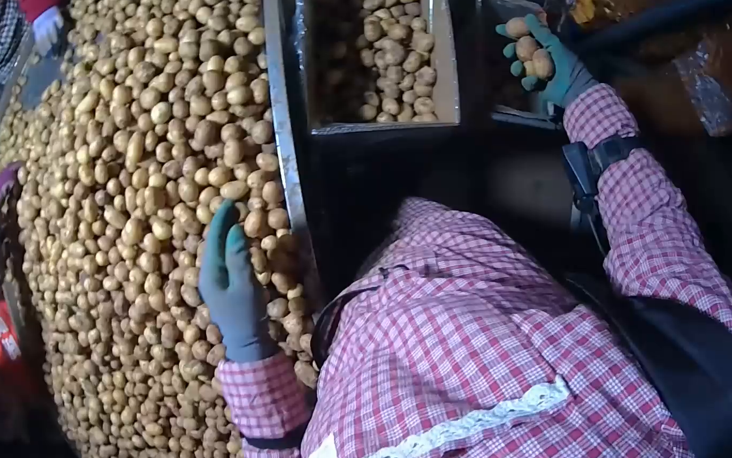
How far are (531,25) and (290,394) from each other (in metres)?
0.559

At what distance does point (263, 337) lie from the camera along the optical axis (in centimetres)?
32.8

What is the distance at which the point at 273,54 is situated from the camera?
446mm

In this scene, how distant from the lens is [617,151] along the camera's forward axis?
29.6 cm

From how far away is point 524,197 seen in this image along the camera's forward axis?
127.9 centimetres

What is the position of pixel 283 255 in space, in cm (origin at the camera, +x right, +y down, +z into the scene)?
(-11.7, 3.8, 46.0)

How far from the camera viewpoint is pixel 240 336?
1.031 feet

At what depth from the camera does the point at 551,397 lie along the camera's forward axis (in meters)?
0.122

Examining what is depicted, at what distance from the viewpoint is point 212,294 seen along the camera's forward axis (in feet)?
1.040

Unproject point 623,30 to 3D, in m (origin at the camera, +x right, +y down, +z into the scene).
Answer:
(0.949, -0.737, 0.777)

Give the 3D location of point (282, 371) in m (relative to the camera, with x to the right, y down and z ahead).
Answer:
(-0.092, 0.154, 0.327)

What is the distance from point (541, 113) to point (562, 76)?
0.948 feet

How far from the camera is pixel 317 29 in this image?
0.584m

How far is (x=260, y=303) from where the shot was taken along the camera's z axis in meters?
0.329
